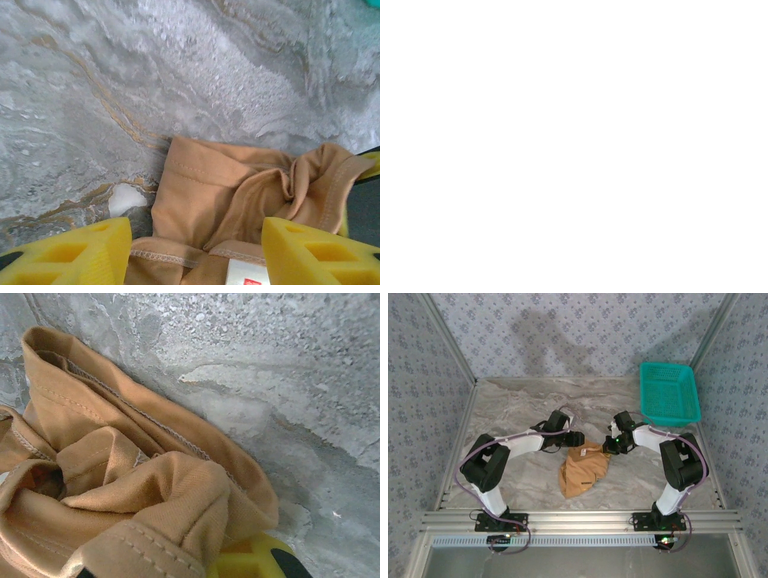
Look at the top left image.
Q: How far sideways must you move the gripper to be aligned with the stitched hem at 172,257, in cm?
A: left by 1.2 cm
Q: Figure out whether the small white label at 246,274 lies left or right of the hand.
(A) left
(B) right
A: B
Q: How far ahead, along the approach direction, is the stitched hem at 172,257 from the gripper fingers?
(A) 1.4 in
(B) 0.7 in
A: B
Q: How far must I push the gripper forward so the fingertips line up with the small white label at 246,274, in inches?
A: 0.4 in
